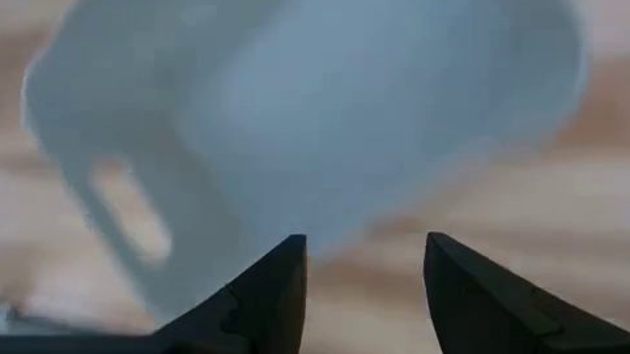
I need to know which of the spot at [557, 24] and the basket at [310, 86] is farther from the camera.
the basket at [310, 86]
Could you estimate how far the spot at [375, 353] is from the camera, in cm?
25.4 centimeters
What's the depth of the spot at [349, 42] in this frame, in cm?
21.4 centimeters
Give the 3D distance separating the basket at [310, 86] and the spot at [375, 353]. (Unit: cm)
16.2 centimeters
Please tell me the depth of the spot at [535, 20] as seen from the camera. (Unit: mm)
182 millimeters
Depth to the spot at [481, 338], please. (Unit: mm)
73 millimeters
